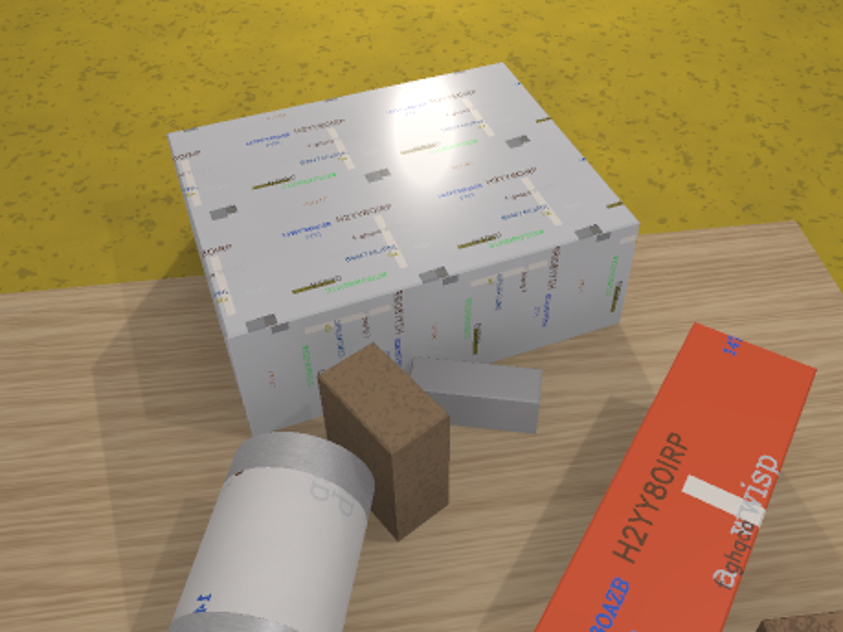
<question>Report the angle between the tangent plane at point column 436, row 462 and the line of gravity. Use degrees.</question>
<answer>~0°</answer>
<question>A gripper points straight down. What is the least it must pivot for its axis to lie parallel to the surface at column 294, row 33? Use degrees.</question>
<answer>~90°</answer>
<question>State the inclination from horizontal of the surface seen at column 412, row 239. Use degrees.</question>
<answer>~0°</answer>
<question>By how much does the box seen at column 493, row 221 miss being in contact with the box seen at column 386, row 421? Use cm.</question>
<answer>~2 centimetres</answer>
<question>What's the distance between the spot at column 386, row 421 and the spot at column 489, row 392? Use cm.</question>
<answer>~7 centimetres</answer>
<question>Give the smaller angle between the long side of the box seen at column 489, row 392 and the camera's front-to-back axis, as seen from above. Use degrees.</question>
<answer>~80°</answer>
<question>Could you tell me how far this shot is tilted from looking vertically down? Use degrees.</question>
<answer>~43°</answer>
